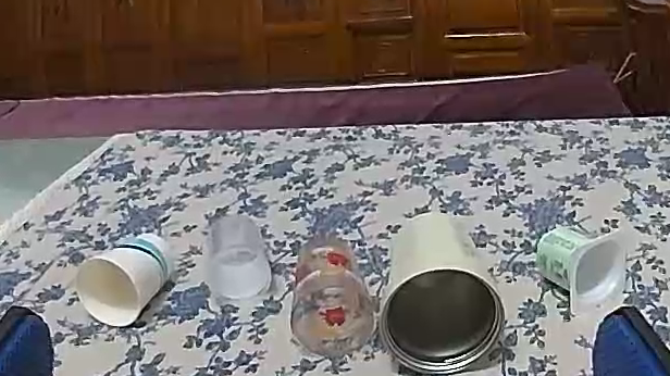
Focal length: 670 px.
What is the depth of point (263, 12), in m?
1.699
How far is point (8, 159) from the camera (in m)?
1.052
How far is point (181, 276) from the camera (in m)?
0.652
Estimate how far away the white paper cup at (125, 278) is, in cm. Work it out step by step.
Physical size ≈ 6.1 cm
Edges: (111, 249), (141, 311)
Size in pixels = sqrt((141 - 111)^2 + (311 - 249)^2) = 69 px
Depth = focal length * physical size / size in pixels = 670 * 6.1 / 69 = 59.2 cm
